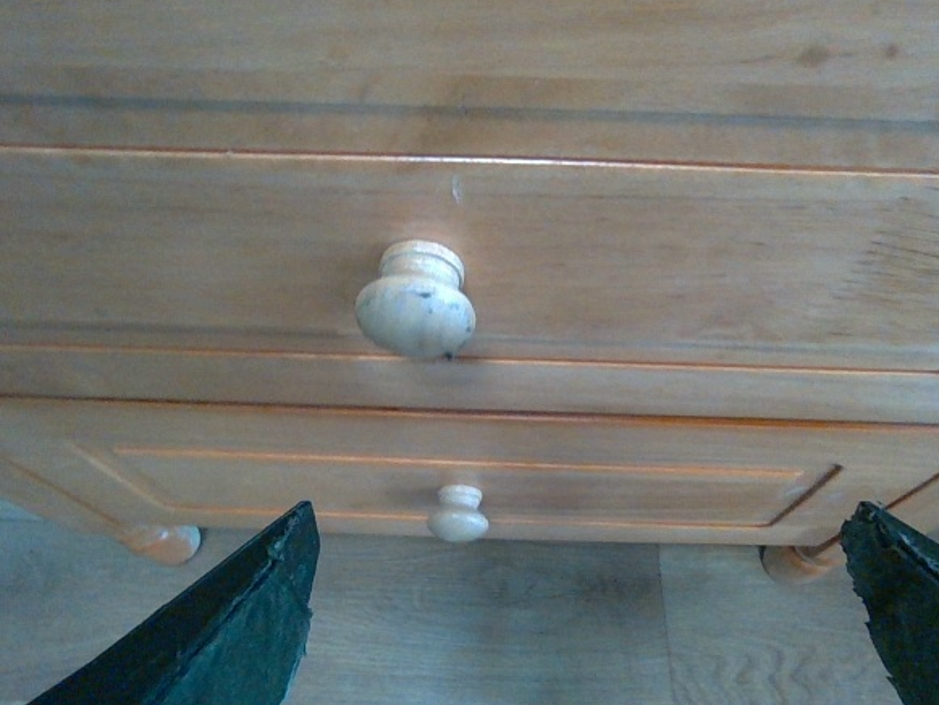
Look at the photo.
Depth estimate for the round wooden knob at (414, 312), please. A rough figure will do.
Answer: Roughly 13cm.
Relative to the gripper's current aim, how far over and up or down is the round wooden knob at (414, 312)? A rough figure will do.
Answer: 3cm left and 2cm up.
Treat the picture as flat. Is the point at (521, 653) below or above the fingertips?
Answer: Below.
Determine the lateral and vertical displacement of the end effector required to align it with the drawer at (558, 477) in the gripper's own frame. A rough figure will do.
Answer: 1cm right and 9cm down.
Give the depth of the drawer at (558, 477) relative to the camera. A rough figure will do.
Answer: Roughly 25cm.
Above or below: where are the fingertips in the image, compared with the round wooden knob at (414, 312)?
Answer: Below.
